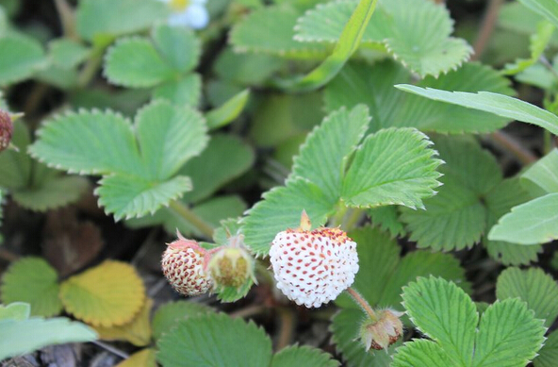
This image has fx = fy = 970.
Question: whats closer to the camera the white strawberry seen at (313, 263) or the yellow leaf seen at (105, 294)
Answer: The white strawberry.

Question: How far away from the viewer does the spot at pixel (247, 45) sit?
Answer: 22.8cm.

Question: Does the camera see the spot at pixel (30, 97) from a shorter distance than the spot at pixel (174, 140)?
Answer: No.

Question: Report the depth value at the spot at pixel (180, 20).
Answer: 25.3cm.

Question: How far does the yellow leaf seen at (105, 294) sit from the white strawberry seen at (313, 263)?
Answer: 6.1cm.

